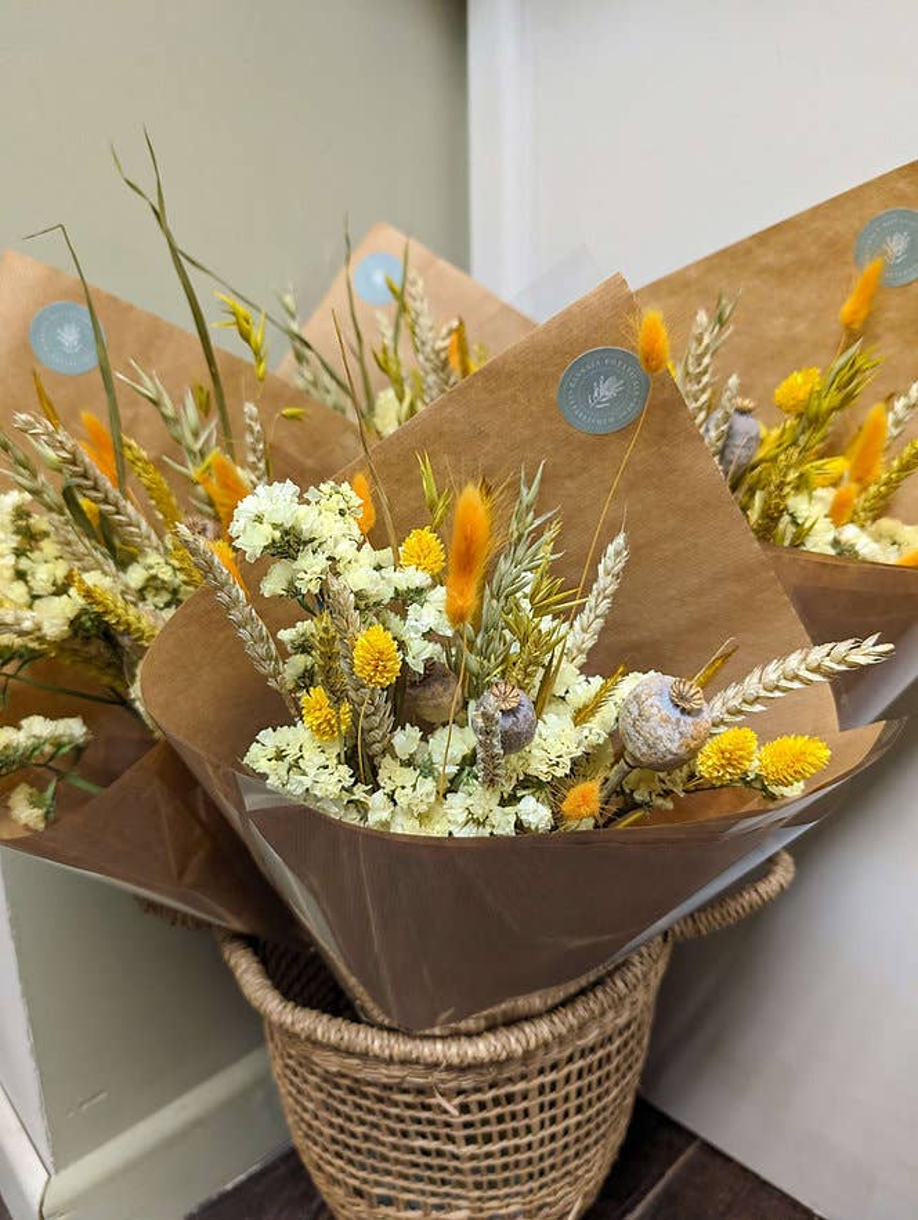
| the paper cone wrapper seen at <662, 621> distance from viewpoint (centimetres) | 65.1 |
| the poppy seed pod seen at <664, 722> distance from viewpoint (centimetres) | 53.2 |
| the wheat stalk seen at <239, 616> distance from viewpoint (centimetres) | 54.7 |
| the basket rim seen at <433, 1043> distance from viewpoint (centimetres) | 64.3 |
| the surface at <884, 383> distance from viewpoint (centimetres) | 75.2 |
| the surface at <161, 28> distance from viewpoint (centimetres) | 84.2 |
